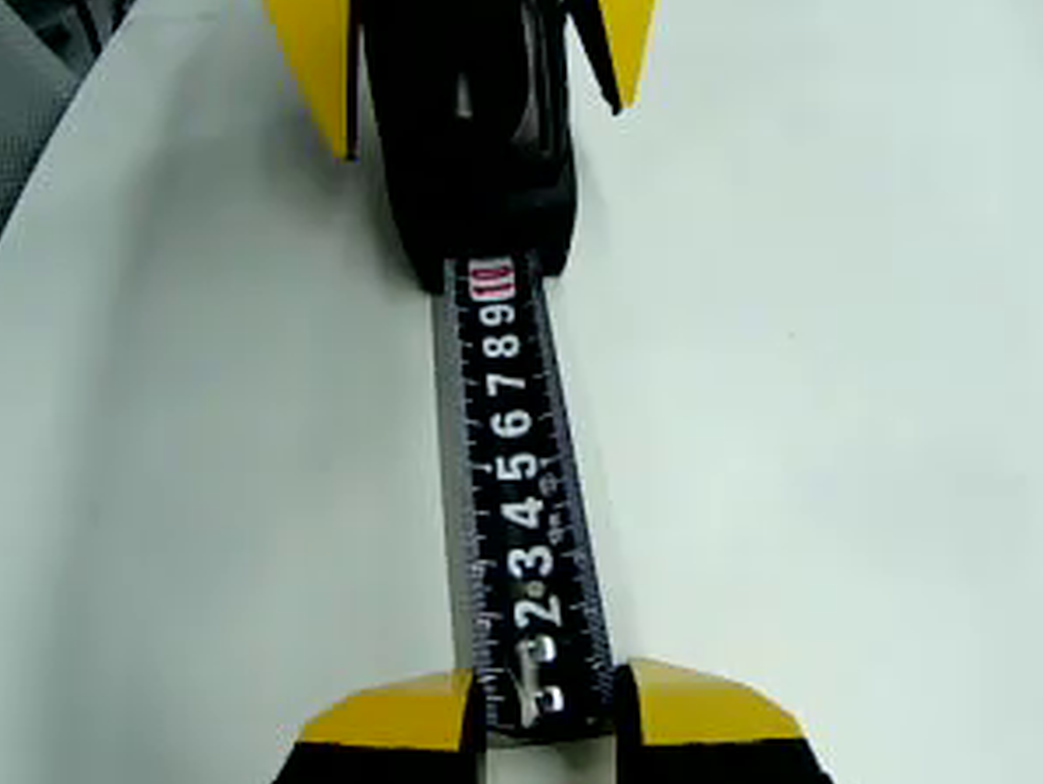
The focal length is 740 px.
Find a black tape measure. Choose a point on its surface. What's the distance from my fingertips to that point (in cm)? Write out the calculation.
Where the fingertips would meet: at (551, 663), depth ≈ 12.5 cm
Black tape measure: at (526, 582), depth ≈ 12.8 cm
Ahead = object depth - fingertip depth = 12.8 - 12.5 = 0.3 cm
Right of the fingertips ≈ -0.5 cm
Down from the fingertips ≈ -1.5 cm
Distance = √(ahead² + right² + down²) = √(0.3² + (-0.5)² + (-1.5)²) = 1.6 cm
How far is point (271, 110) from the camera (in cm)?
24.6
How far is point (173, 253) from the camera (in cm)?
20.4
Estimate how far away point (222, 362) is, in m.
0.18
